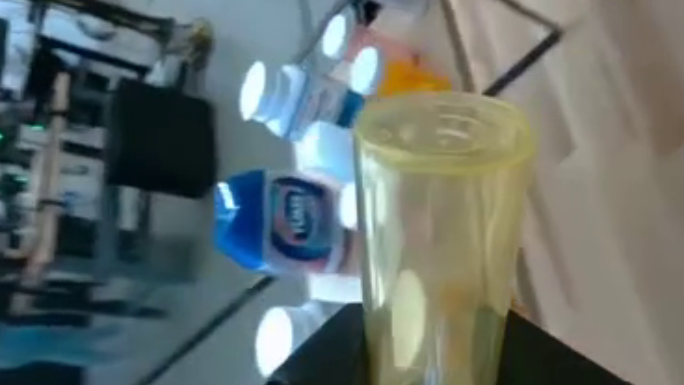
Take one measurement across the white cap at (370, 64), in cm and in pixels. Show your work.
True size ~ 2.7 cm
Opposite edges: (357, 91), (379, 48)
Apparent size = sqrt((379 - 357)**2 + (91 - 48)**2) = 48 px
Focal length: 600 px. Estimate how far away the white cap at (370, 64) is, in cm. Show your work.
Depth = focal length * true size / apparent size = 600 * 2.7 / 48 = 33.8 cm
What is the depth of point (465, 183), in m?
0.07
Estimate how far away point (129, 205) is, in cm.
368.4
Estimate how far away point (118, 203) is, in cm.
350.5
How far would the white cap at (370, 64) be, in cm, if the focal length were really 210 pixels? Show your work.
Depth = focal length * true size / apparent size = 210 * 2.7 / 48 = 11.8 cm
